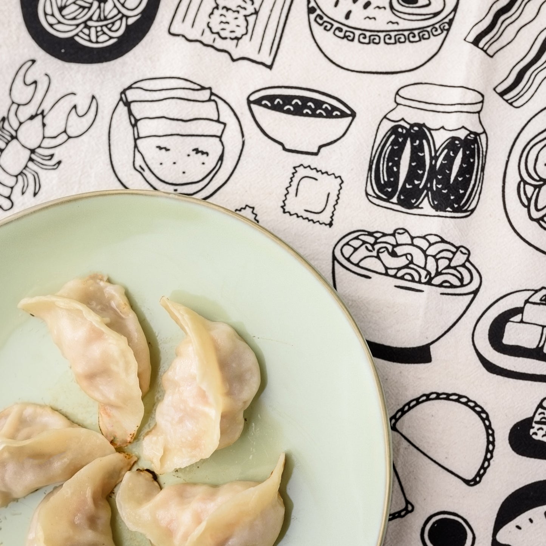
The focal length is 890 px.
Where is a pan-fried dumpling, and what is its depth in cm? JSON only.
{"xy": [201, 392], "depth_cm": 44.1}
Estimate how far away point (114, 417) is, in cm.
44.3
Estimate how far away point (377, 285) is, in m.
0.45
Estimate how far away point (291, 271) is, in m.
0.43
